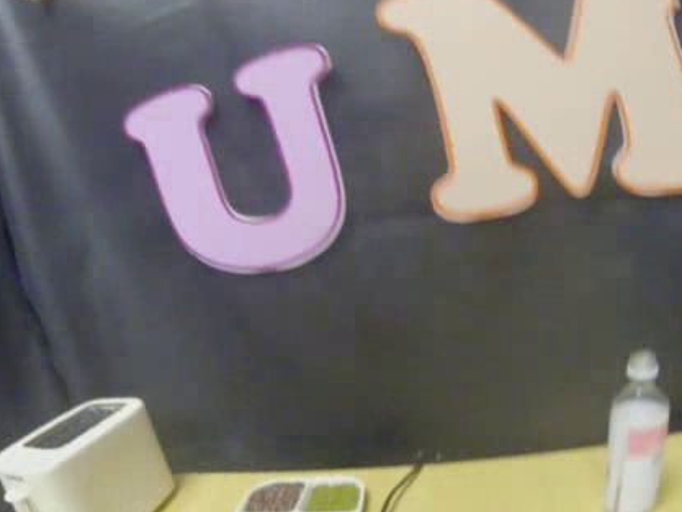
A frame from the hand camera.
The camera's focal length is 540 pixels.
Range to point x=463, y=98? -> 55.0cm
Range to the white toaster at pixel x=82, y=455? -> 45.3cm
Range to point x=234, y=256? -> 64.5cm
Range to the bottle at pixel x=635, y=434? -> 40.9cm
Range to point x=408, y=332? -> 61.3cm
Range to point x=94, y=345? -> 71.7cm
what is the distance from camera to point x=190, y=324 minus the distance to point x=38, y=467 -> 25.9cm
How far is point x=426, y=344 from me, looking through this camera? -> 61.1cm
